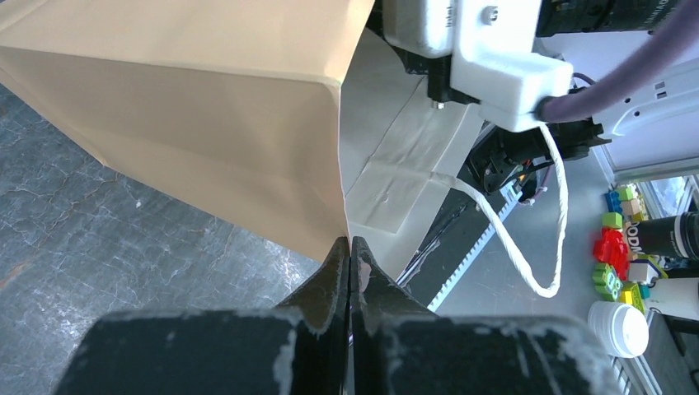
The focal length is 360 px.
[INFO] farther from camera (the spot at pixel [121, 197] vs the spot at pixel [290, 74]): The spot at pixel [121, 197].
[INFO] estimated 3D distance, the spot at pixel [290, 74] to the spot at pixel [138, 188]: 25.7 cm.
[INFO] depth separation the spot at pixel [672, 77] to the spot at pixel [653, 285]: 34.9 cm.
[INFO] closest between the spot at pixel [295, 168] and the spot at pixel [188, 234]: The spot at pixel [295, 168].
[INFO] lens-to-spot at pixel [138, 188] distance: 29.6 cm.
[INFO] distance between the spot at pixel [188, 234] and the spot at pixel [295, 168]: 22.6 cm.
